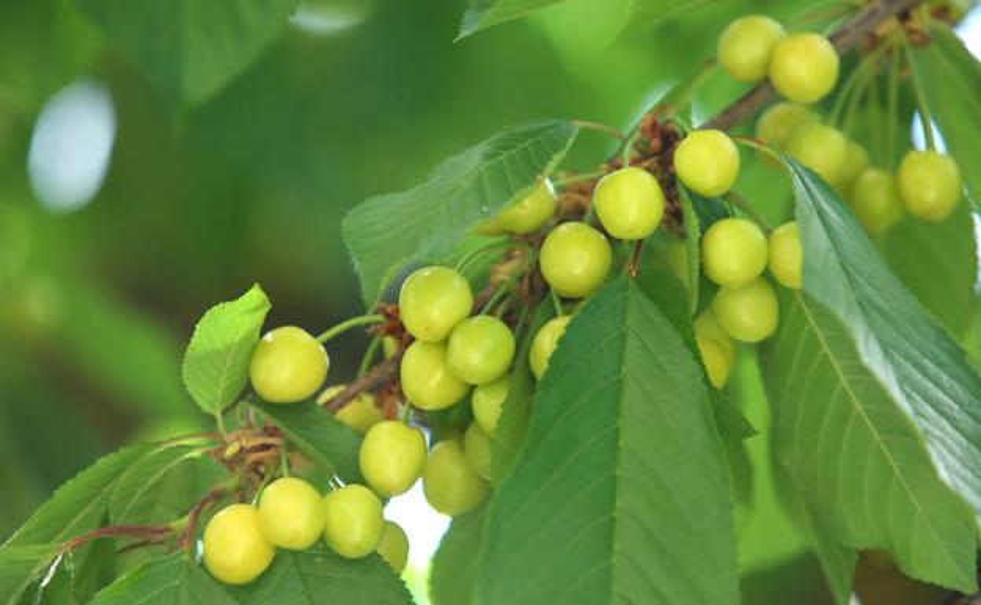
Prompt: Looking at this photo, what's the depth of the cherry stem @ (351, 326)? A rough figure will do.
Response: 58 centimeters.

Prompt: quick check: the spot at (250, 43) or the cherry @ (288, 365) closer to cam?
Response: The cherry @ (288, 365).

Prompt: How far away does the young leaf @ (860, 453) sit from the point where this was shot? A rough figure will do.
Response: 56 centimeters.

